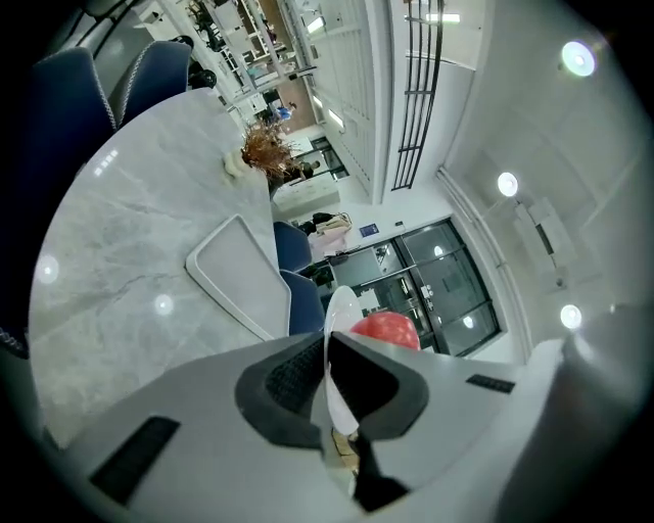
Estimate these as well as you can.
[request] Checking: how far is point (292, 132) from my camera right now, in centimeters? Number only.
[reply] 534.0
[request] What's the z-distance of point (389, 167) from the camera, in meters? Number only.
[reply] 2.898
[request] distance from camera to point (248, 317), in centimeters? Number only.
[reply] 36.6
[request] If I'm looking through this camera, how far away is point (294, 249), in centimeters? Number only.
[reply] 102.9
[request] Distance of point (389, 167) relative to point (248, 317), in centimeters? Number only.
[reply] 366.0
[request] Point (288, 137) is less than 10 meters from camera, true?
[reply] yes
